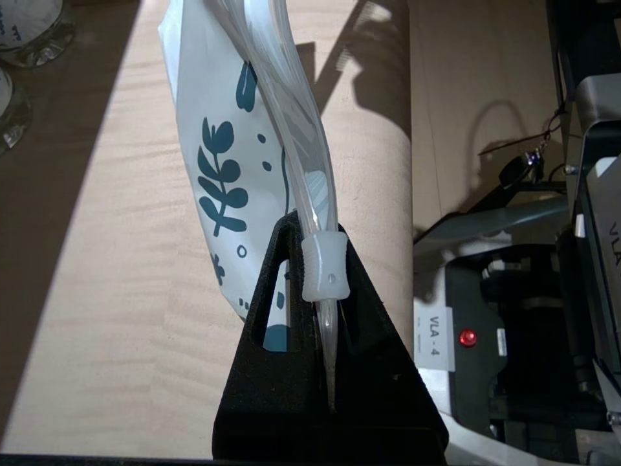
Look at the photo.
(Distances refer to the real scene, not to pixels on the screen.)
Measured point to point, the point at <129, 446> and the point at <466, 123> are 47.9 inches apart.
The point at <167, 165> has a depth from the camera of 10.3 inches.
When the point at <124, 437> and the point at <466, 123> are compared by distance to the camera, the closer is the point at <124, 437>.
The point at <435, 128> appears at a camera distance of 48.1 inches.
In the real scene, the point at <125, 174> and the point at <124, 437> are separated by 6.1 inches, point to point.
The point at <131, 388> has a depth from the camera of 8.2 inches.
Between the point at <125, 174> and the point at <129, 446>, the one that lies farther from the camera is the point at <125, 174>.
